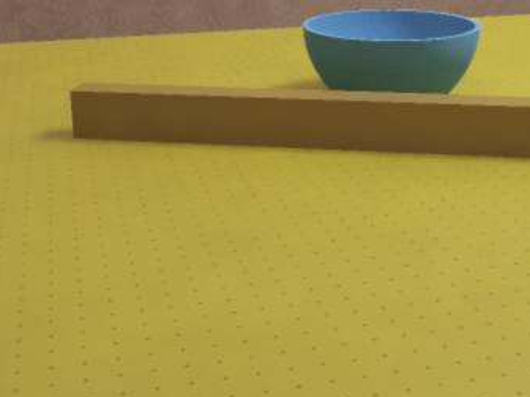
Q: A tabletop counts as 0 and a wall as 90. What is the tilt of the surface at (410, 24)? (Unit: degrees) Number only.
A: 81
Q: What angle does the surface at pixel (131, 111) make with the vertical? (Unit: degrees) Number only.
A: 0
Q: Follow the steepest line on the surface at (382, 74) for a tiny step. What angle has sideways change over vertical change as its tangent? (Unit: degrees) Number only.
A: 22
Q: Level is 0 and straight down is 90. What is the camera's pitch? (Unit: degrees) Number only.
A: 21
